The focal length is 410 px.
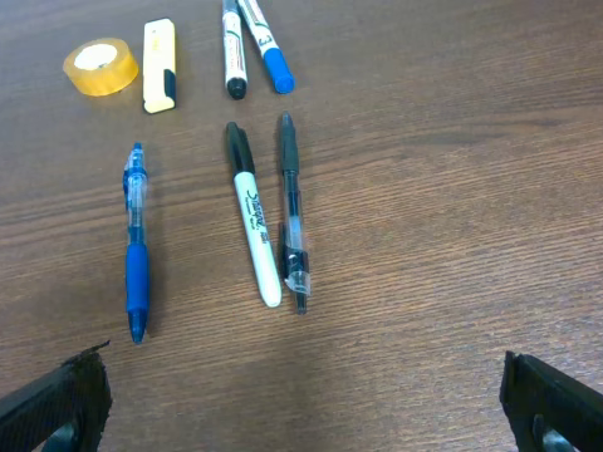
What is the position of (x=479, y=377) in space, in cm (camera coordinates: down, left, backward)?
(6.6, -7.8, -17.6)

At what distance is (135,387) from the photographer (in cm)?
19.9

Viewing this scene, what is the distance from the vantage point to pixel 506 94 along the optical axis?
10.44 inches

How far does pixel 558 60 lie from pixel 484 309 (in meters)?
0.20

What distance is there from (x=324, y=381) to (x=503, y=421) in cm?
7.6

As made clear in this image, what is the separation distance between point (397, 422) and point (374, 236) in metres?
0.09

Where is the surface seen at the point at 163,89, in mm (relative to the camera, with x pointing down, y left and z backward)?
(-102, 102, -304)

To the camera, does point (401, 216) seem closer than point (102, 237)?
Yes

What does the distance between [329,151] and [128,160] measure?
0.14m

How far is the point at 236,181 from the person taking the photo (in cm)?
24.6

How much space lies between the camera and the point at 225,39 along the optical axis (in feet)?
1.07

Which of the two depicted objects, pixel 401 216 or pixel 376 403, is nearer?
pixel 376 403

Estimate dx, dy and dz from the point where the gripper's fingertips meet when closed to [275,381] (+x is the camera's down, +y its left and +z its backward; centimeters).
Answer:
(3.8, 1.3, -9.5)

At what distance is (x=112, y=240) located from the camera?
0.25 metres

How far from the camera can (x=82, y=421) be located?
0.09 metres

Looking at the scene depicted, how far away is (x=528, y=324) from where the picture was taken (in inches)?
7.25

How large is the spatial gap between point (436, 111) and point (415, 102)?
0.054 ft

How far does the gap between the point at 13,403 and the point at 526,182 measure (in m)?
0.24

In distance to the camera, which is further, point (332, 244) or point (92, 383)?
point (332, 244)

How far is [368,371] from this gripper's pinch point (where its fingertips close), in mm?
100

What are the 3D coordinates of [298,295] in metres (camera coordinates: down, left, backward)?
(0.035, 0.001, -0.206)

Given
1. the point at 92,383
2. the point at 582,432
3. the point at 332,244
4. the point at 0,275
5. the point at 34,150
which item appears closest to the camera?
the point at 582,432

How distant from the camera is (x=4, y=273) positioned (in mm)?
251

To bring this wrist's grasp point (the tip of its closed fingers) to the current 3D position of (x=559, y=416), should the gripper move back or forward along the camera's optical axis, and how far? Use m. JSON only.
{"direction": "back", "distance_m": 0.021}

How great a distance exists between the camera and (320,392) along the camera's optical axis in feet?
0.60

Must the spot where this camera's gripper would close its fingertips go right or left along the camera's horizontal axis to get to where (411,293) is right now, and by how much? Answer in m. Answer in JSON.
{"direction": "right", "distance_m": 0.053}

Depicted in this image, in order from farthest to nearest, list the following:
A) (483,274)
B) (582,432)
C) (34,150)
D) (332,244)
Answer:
(34,150) → (332,244) → (483,274) → (582,432)
